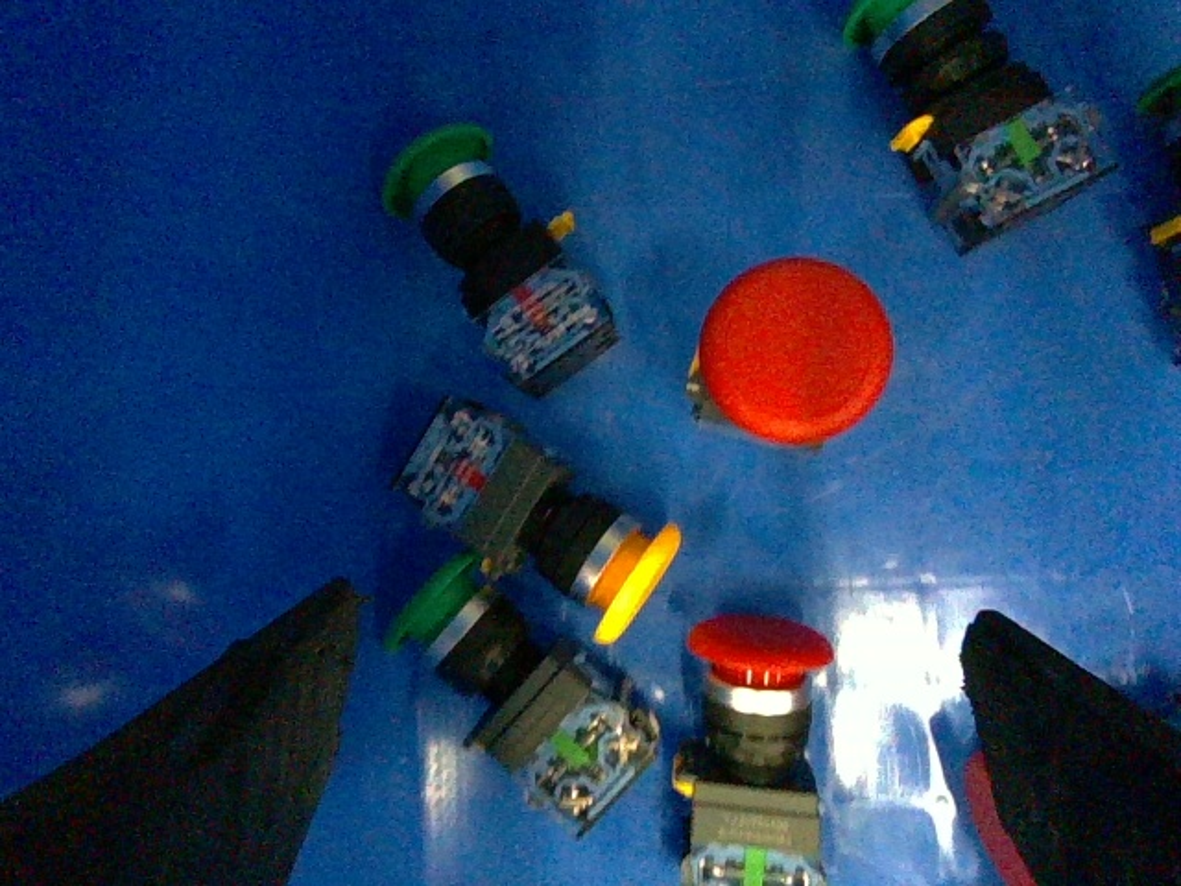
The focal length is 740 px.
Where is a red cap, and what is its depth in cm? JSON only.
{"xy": [794, 353], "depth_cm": 14.1}
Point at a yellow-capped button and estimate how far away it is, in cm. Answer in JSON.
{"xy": [637, 582], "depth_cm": 18.5}
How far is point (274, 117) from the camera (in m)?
0.245
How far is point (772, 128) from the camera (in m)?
0.220
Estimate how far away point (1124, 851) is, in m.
0.073
